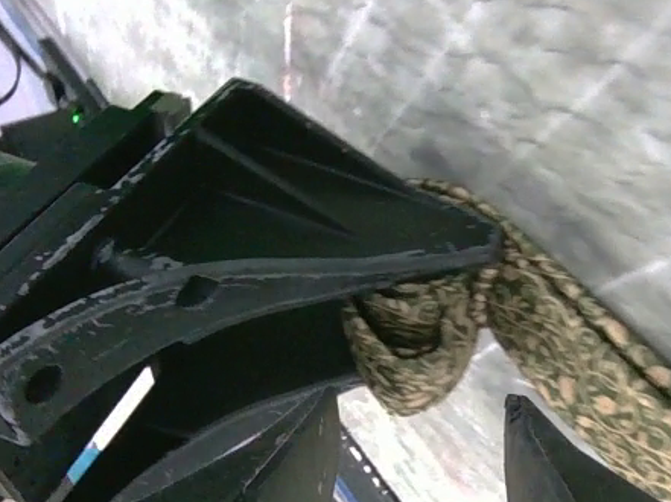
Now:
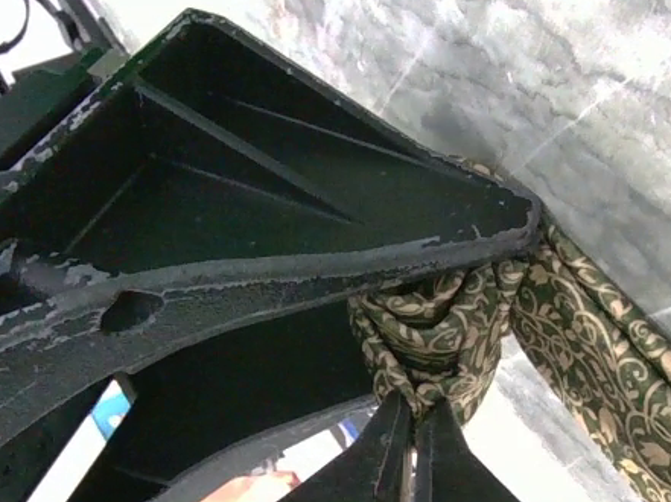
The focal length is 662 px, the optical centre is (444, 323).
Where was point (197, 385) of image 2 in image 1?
[222, 365]
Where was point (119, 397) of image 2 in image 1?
[149, 373]
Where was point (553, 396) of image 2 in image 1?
[520, 374]
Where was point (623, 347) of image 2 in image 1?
[577, 320]
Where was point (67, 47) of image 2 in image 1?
[52, 105]
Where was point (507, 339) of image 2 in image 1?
[483, 331]
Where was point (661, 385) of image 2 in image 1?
[607, 347]
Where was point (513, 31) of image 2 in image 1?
[487, 79]
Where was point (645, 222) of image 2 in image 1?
[588, 218]
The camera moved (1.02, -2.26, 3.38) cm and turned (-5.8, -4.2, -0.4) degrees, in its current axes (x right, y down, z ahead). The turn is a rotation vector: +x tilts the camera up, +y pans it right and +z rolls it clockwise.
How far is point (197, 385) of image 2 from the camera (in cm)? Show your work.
In image 1: (222, 365)
Lens distortion: small
With the camera's turn undone = (222, 365) rotated by (5.8, 4.2, 0.4) degrees = (275, 296)
Shift in y = 296 - 385 = -89 px
Pixels from centre = 296 - 323 = -27 px
Depth = (focal length * move down - pixels from centre * move ahead) / shift = (662 * (-2.26) - (-27) * 3.38) / (-89) = (-1496.12 - (-91.26)) / (-89) = -1404.86 / (-89) = 15.8 cm
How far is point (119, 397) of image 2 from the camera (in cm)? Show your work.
In image 1: (149, 373)
Lens distortion: small
With the camera's turn undone = (149, 373) rotated by (5.8, 4.2, 0.4) degrees = (206, 304)
Shift in y = 304 - 397 = -93 px
Pixels from centre = 304 - 323 = -19 px
Depth = (focal length * move down - pixels from centre * move ahead) / shift = (662 * (-2.26) - (-19) * 3.38) / (-93) = (-1496.12 - (-64.22)) / (-93) = -1431.9 / (-93) = 15.4 cm
